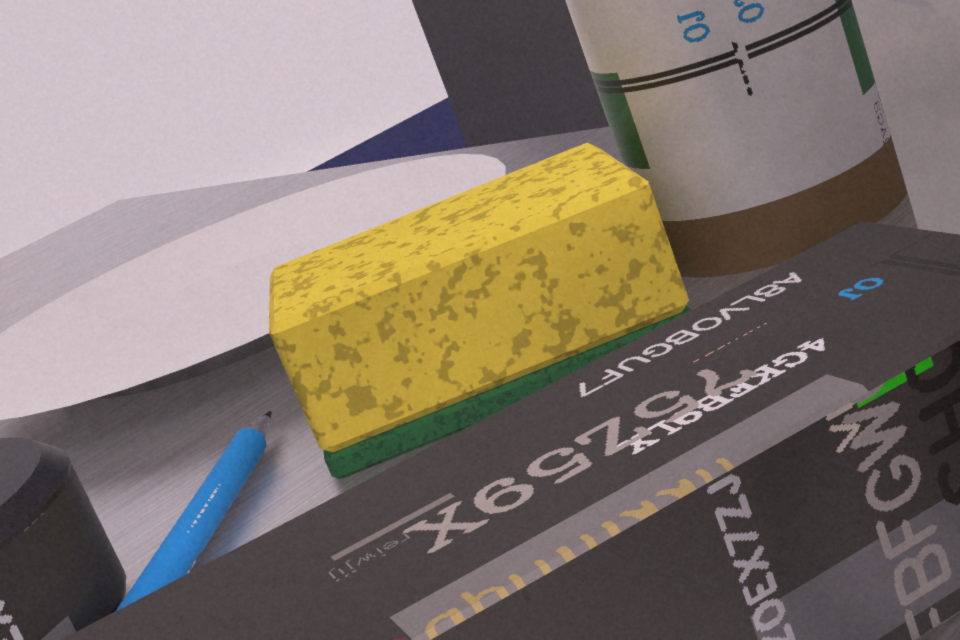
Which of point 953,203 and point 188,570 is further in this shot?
point 188,570

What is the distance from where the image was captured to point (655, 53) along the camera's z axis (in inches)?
13.32

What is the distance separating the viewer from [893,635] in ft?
0.63

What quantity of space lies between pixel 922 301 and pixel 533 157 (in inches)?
14.27

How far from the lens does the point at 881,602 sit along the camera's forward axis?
7.48 inches

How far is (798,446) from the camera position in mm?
182

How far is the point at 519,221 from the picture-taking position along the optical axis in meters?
0.32

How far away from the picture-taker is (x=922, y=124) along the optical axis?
273 millimetres

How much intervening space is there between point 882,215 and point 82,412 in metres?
0.24

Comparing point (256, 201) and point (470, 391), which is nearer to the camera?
point (470, 391)

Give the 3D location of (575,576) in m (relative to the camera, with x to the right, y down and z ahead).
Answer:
(0.011, 0.029, 0.172)

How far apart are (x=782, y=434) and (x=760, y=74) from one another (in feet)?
0.56

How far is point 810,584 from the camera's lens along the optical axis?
185 mm

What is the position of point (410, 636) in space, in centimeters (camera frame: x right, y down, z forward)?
(-0.8, 3.5, 16.7)

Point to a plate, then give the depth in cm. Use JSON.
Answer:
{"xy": [204, 290], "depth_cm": 53.1}

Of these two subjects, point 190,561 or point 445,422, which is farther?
point 445,422

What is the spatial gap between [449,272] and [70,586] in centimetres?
9.8

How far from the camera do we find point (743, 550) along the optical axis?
0.18 metres
